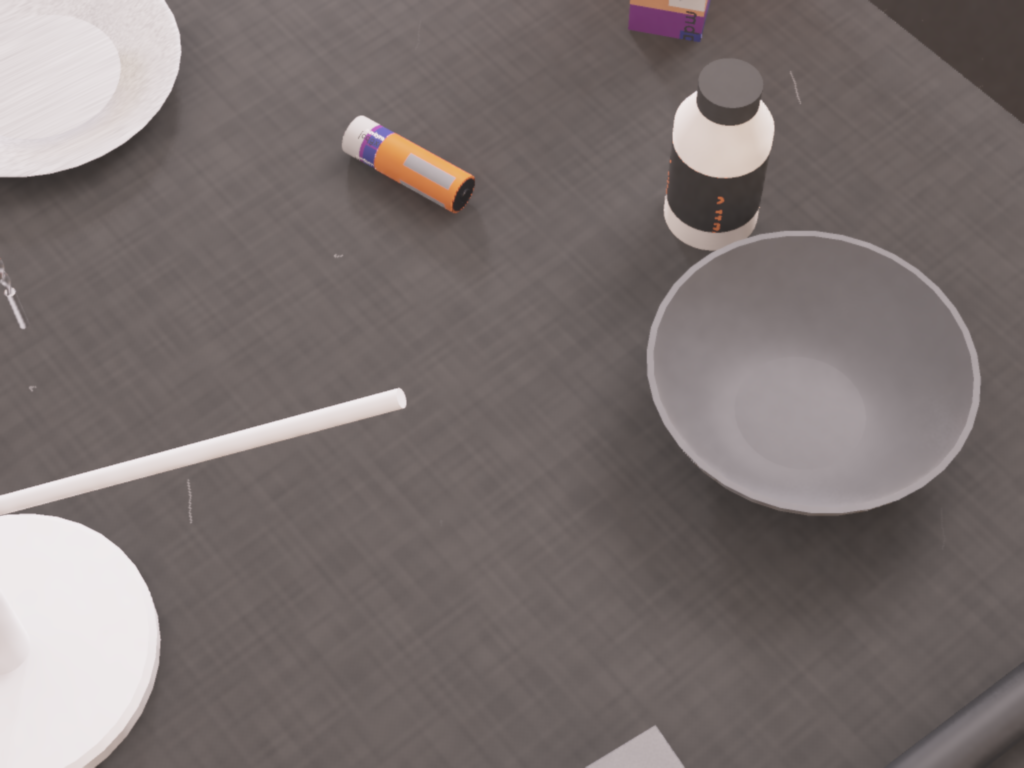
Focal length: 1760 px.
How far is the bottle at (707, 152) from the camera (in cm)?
83.5
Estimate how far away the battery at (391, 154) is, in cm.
92.4
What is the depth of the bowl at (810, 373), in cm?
79.2
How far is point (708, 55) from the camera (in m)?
0.955
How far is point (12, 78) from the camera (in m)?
0.943
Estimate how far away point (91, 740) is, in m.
0.741
